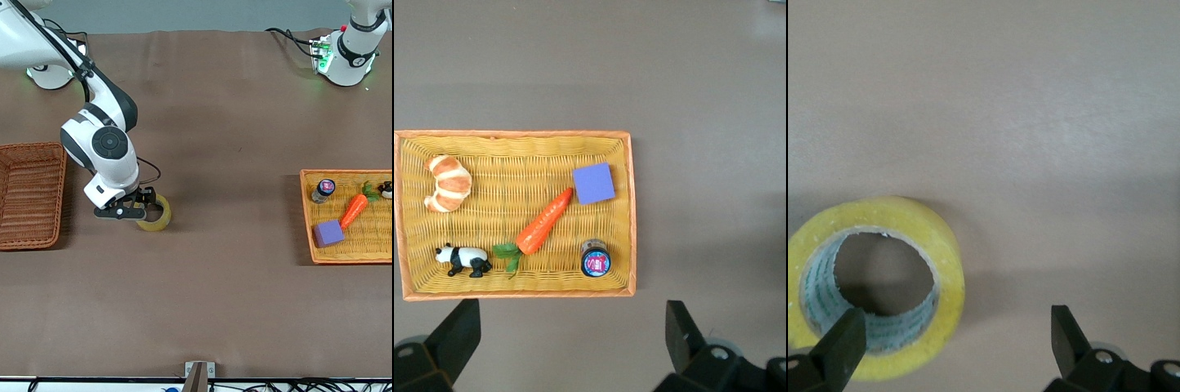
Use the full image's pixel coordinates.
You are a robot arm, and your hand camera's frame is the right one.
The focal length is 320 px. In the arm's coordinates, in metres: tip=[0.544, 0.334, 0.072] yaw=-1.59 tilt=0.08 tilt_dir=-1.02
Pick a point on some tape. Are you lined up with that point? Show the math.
Tape: at (868, 286)
Where the gripper would land: (958, 294)
Offset right in the image ≈ -0.066 m
Offset up in the image ≈ -0.010 m (measured in the arm's xy plane; from this camera angle, the point appears above the landing spot)
Image right, in the arm's axes = (cos(yaw), sin(yaw)) = (cos(-1.59), sin(-1.59)) = (-0.019, -1.000)
Image up, in the arm's axes = (-sin(yaw), cos(yaw)) = (1.000, -0.019)
Move = offset right * image right + offset up * image up = -0.066 * (-0.019, -1.000) + (-0.010) * (1.000, -0.019) = (-0.009, 0.066) m
Target = tip + move = (0.544, 0.334) + (-0.009, 0.066) = (0.535, 0.400) m
Distance to move = sqrt((-0.009)^2 + 0.066^2) = 0.067 m
Lined up (within 0.02 m)? 0.067 >= 0.02, so no
